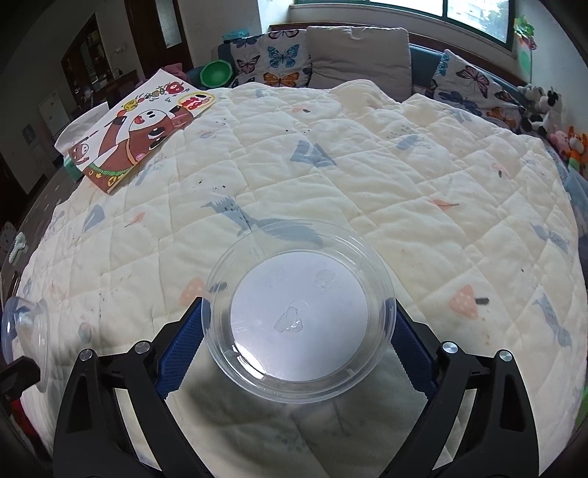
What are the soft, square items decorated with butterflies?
Cushions
does the spot at <437, 135> sit further than 0.1m away from the lens
Reply YES or NO.
YES.
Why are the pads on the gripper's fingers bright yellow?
They are blue, not yellow.
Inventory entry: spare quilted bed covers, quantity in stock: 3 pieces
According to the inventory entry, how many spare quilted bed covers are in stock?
3 pieces
If I'm looking through this camera, how far away is the cartoon bag at <136, 134>? Answer in a sentence.
It's roughly 0.272m from the lens.
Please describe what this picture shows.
A black gripper with blue pads holds a clear round object above a cream quilted cover, with cushions and soft toys in the background.
